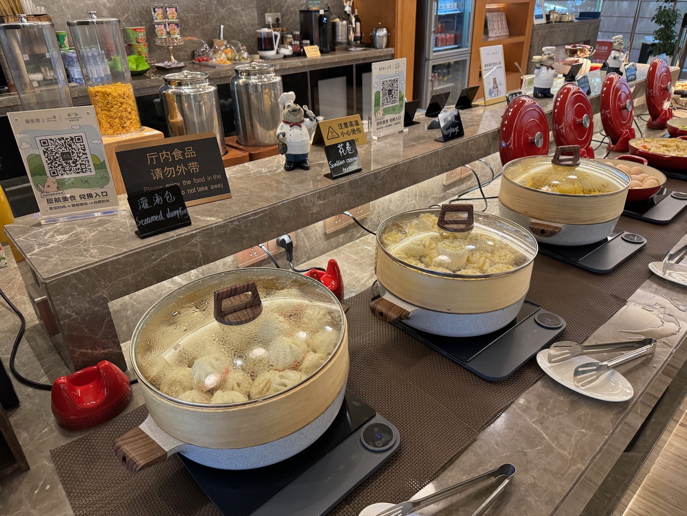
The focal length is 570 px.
Which is nearer to the camera, would you say: the bamboo steamer basket seen at <238, 318> or the metal tongs seen at <590, 349>? Format: JSON
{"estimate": "bamboo steamer basket"}
Depth to the white ceramic plate seen at <596, 389>, please. Report lengths in centimetres. Format: JSON
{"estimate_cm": 95.0}
Looking at this photo, would you say the metal canister seen at <192, 105> is nearer to the camera than the glass steamer lid seen at <236, 336>? Format: JSON
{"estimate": false}
Check: point <564, 178> nearer than 70 cm to camera? Format: JSON
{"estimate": false}
Is the distance from the camera to point <378, 119> smaller than the distance from the camera to point <299, 247>? Format: JSON
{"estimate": false}
Say the depth of point <225, 313>. Report lengths in centimetres. Format: JSON
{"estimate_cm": 78.6}
